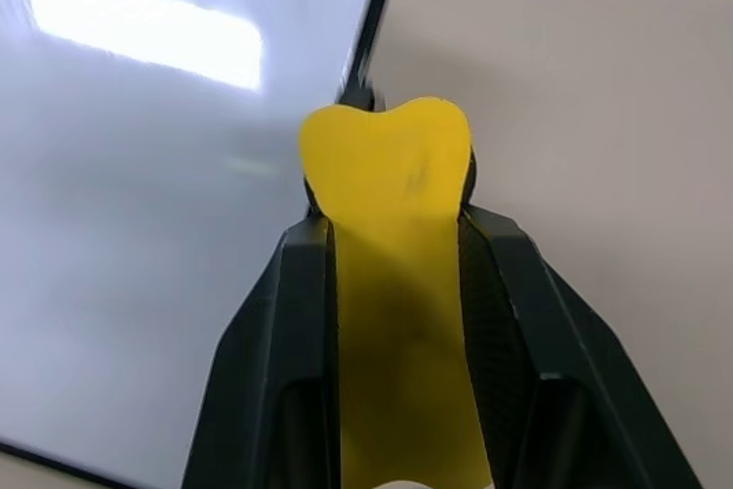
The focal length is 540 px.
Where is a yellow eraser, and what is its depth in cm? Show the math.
Position in the image: (394, 290)
Edge pixels: (382, 111), (418, 483)
Apparent span = √((418 − 382)² + (483 − 111)²) = 374 px
Real span ≈ 6.4 cm
Depth = focal length × real span ÷ apparent span = 540 × 6.4 ÷ 374 = 9.2 cm
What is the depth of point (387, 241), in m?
0.09
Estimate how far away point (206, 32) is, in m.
0.15
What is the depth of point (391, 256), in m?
0.09
